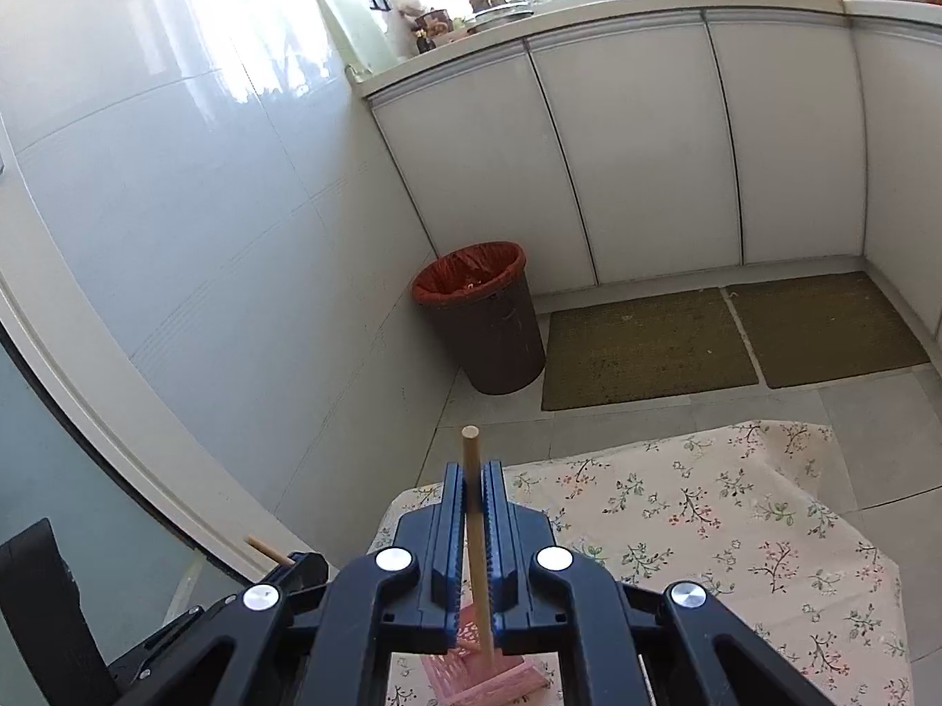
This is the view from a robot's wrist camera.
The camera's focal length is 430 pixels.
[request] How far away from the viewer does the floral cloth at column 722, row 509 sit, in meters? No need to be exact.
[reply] About 0.37 m.
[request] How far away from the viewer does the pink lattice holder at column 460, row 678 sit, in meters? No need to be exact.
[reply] About 0.29 m.
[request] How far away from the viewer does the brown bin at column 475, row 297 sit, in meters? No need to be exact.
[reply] About 0.84 m.
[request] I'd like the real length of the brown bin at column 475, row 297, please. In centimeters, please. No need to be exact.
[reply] About 37 cm.
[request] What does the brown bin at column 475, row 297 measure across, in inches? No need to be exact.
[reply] About 9 in.
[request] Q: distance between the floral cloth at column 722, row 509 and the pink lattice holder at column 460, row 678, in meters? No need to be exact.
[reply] About 0.30 m.
